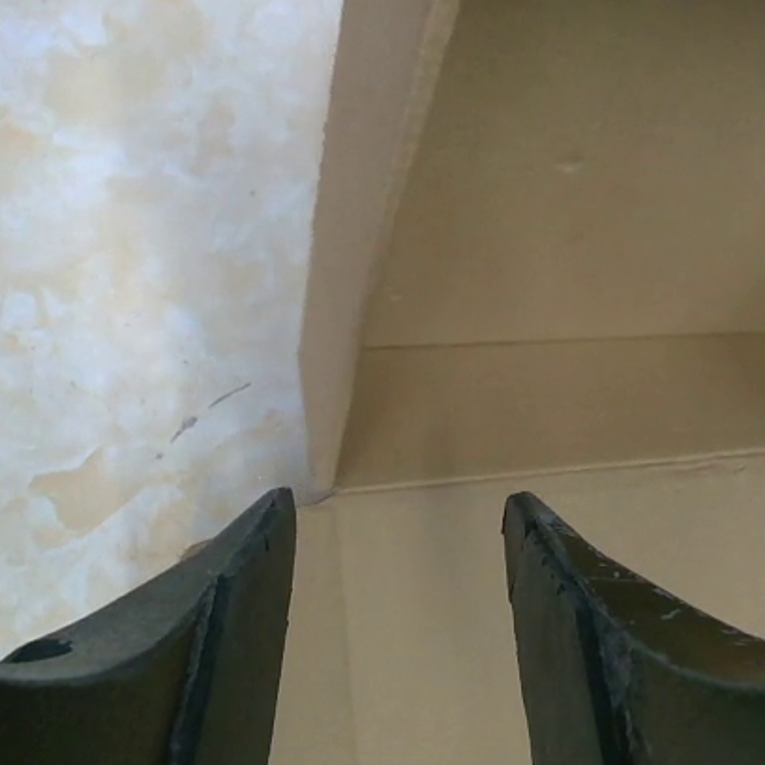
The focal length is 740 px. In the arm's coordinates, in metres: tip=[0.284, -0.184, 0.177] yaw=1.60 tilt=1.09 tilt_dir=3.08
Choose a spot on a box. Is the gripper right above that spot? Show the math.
Box: pixel (642, 214)
Where the gripper would land: (363, 537)
Gap right in the image ≈ 0.091 m
Gap up in the image ≈ 0.107 m
Image right, in the arm's axes = (cos(yaw), sin(yaw)) = (cos(1.60), sin(1.60)) = (-0.029, 1.000)
Image up, in the arm's axes = (-sin(yaw), cos(yaw)) = (-1.000, -0.029)
Move = gap right * image right + gap up * image up = 0.091 * (-0.029, 1.000) + 0.107 * (-1.000, -0.029) = (-0.110, 0.088) m
Goal = tip + move = (0.284, -0.184) + (-0.110, 0.088) = (0.174, -0.096) m
Length of the move = sqrt((-0.110)^2 + 0.088^2) = 0.141 m
Lined up (within 0.02 m)? 0.141 >= 0.02, so no
